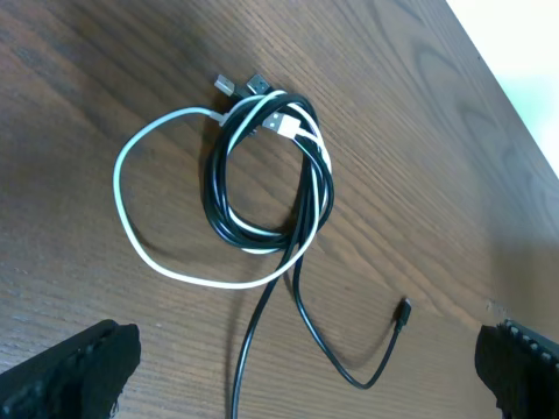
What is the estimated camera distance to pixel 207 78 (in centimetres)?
24.6

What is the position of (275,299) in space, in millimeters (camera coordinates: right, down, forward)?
(-2, 64, 269)

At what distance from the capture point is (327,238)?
0.993 ft

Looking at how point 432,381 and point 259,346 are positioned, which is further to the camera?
point 432,381

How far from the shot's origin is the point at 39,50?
0.631ft

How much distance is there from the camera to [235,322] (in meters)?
0.249

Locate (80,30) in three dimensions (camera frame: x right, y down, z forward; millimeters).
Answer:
(-102, -93, 203)

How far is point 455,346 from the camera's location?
0.416 meters

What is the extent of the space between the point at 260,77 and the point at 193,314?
0.540ft

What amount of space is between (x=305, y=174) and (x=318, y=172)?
11 mm

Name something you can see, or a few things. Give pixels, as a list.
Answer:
- white cable (224, 284)

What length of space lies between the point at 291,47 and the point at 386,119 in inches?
4.75

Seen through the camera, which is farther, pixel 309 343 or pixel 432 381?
pixel 432 381

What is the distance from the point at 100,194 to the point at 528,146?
2.091ft

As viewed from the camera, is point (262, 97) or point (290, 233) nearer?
point (262, 97)

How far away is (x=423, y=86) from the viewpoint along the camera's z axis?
1.311 feet

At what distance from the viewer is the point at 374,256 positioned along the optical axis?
0.336 m

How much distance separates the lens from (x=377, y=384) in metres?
0.331
